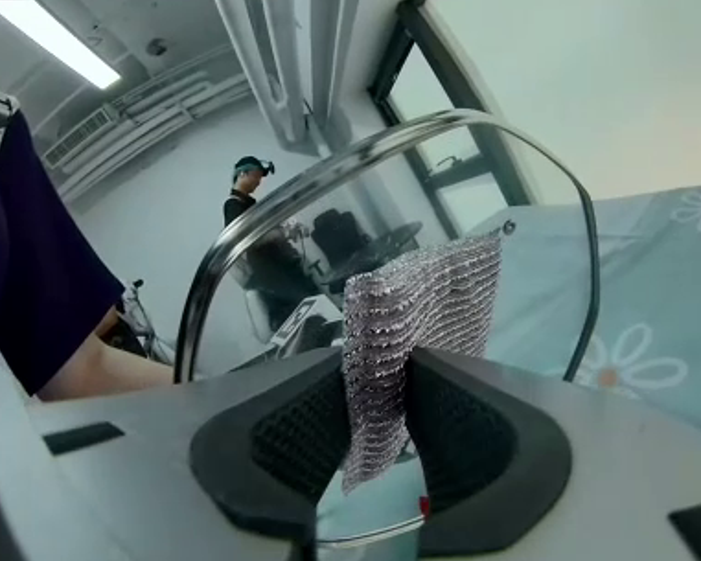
**Depth reading at pixel (206, 164)?
A: 1.31 meters B: 2.75 meters C: 0.63 meters**
B

**Checking: how far is pixel (407, 57) from my camera right now?
A: 1.23 meters B: 2.25 meters**
A

**Is it pixel (172, 319) or pixel (372, 464) that's farther from the camera?
A: pixel (172, 319) B: pixel (372, 464)**
A

**depth from camera for pixel (184, 72)
A: 2.21 meters B: 4.71 meters**
A

**camera to pixel (354, 396) distance pls
A: 0.10 meters B: 0.22 meters**
A

**how far pixel (206, 164) from pixel (291, 405)
A: 1.82 meters B: 3.35 meters**
B

**Pixel (291, 405) is how far from the camera?
A: 0.08 meters B: 0.05 meters C: 0.12 meters**
A

